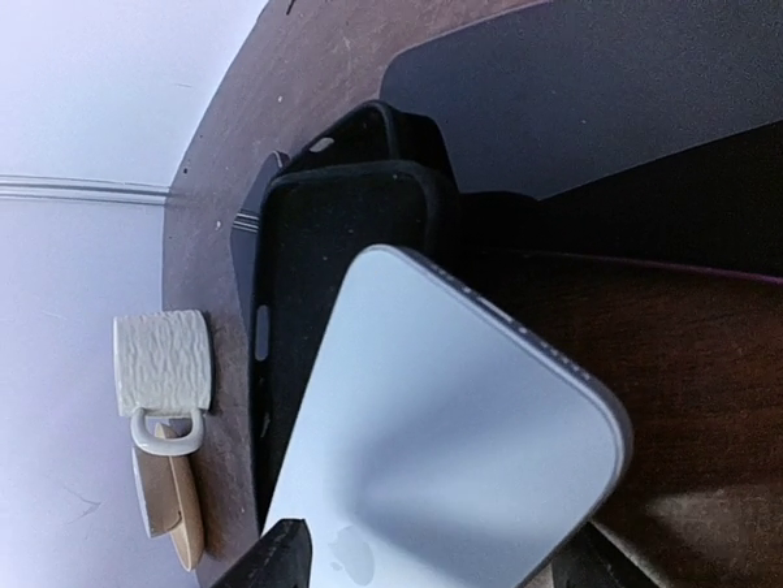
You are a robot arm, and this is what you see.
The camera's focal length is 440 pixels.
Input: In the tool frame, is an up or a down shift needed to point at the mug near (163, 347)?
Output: down
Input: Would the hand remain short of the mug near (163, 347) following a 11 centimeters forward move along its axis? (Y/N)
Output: Y
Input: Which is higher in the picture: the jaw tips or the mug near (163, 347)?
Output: the mug near (163, 347)
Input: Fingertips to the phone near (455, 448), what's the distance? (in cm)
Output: 3.5
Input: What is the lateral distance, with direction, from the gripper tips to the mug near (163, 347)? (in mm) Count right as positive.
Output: -216
